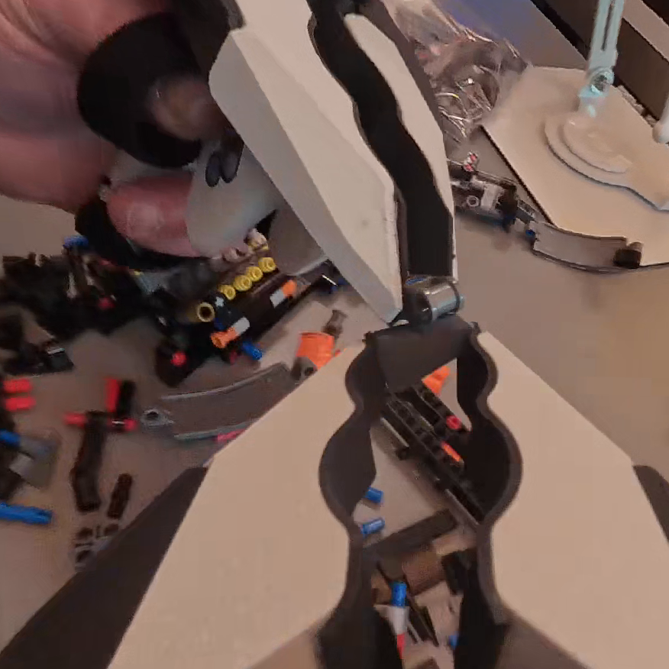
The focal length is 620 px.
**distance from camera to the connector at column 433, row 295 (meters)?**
0.125 m

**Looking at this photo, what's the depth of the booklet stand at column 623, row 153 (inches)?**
17.9 in

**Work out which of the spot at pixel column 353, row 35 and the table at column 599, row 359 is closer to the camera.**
the spot at pixel column 353, row 35

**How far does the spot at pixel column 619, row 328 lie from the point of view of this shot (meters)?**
0.339 m

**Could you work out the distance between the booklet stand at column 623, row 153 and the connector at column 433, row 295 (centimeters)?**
40.8 cm

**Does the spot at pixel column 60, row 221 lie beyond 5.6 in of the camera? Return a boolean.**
true

